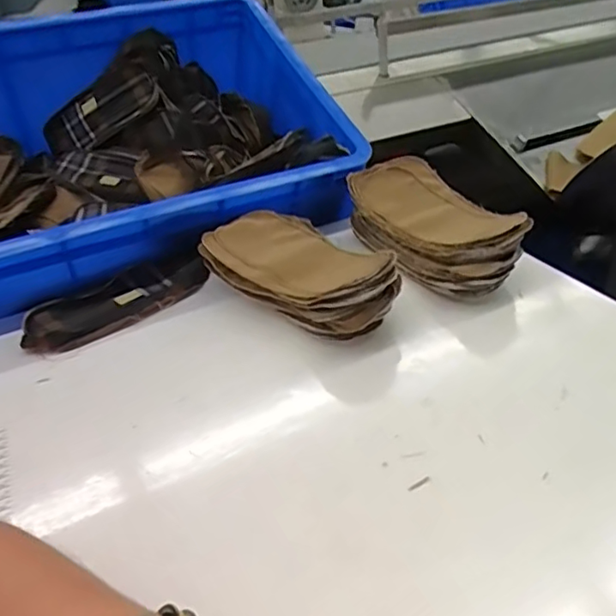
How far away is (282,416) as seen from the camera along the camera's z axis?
1.503 ft

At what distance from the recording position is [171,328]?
53.0 cm

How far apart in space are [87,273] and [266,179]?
0.21 metres

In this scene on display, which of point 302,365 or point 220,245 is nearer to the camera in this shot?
point 302,365

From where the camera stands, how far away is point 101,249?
1.880ft

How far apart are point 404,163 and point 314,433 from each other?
0.31 metres

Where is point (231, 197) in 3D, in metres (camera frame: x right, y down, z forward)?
(-0.079, -0.114, 0.603)

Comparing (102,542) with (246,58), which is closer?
(102,542)

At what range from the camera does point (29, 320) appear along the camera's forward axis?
52.6 centimetres

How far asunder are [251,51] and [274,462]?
598 millimetres

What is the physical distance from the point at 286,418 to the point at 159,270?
22.7 cm

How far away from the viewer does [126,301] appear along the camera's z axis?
0.57 m

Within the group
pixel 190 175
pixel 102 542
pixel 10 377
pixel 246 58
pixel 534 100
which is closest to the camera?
pixel 102 542

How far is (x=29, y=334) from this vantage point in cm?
50.5

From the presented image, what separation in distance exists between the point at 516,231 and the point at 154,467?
1.164ft

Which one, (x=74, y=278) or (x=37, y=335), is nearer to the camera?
(x=37, y=335)

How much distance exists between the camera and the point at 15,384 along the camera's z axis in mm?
478

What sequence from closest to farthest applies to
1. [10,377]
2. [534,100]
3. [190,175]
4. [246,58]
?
1. [10,377]
2. [190,175]
3. [246,58]
4. [534,100]

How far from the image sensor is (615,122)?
3.439 feet

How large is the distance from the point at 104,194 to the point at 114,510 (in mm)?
440

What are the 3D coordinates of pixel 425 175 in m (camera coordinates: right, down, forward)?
(0.124, -0.140, 0.616)

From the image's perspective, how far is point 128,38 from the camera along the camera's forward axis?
2.565 ft

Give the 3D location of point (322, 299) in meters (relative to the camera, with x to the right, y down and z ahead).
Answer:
(0.011, -0.006, 0.465)
